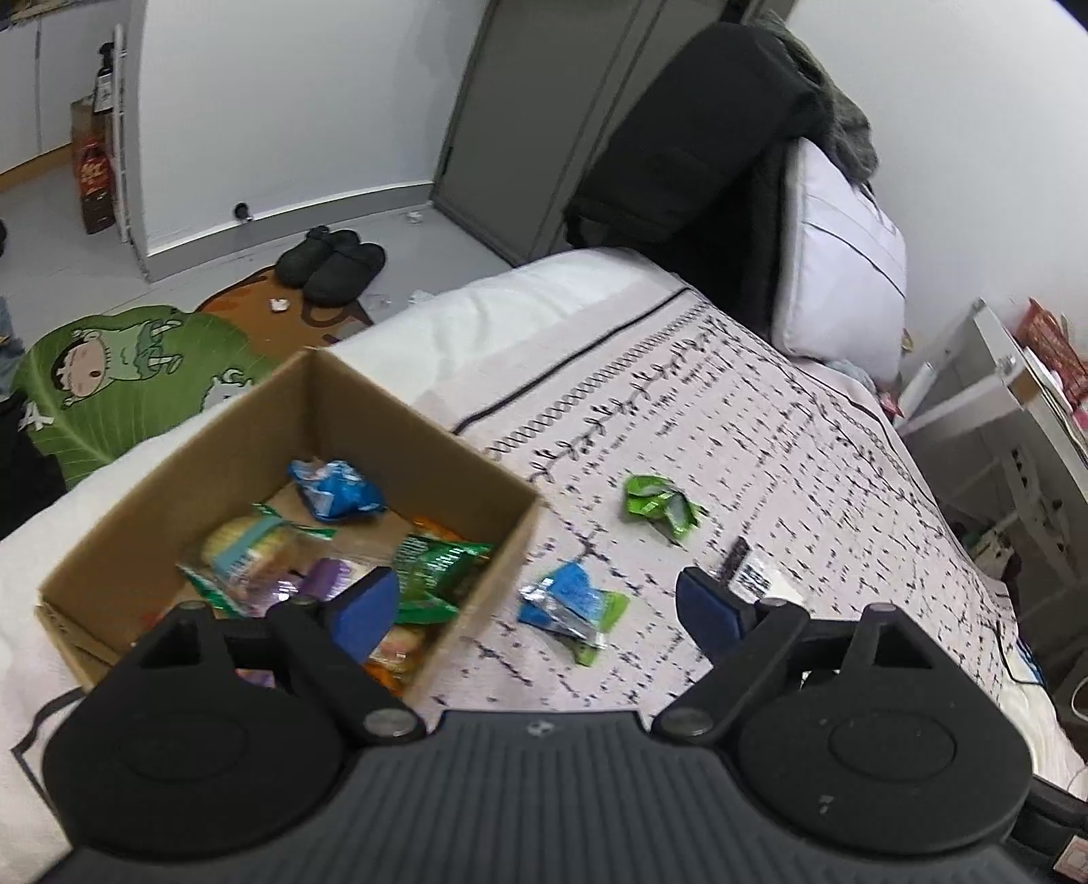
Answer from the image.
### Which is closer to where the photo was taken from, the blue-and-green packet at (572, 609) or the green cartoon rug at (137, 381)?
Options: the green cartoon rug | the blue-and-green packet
the blue-and-green packet

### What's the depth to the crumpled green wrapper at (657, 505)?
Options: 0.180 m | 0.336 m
0.336 m

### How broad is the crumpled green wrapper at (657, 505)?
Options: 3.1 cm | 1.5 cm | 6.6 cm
3.1 cm

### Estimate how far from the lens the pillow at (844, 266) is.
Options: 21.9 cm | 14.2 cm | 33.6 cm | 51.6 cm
51.6 cm

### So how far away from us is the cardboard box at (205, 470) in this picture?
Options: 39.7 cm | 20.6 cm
20.6 cm

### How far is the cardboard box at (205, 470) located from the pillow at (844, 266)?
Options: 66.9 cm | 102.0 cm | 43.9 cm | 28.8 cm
66.9 cm

